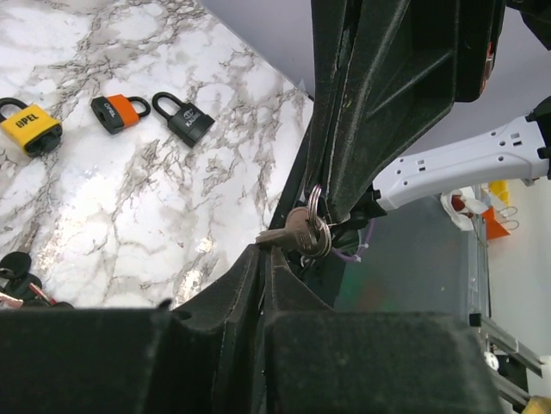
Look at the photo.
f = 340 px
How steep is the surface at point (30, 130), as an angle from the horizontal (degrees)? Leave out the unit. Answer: 13
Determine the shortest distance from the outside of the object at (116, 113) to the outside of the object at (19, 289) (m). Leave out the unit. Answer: 0.19
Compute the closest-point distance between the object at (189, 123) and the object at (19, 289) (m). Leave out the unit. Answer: 0.25
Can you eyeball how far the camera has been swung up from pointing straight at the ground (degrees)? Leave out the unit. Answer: 40
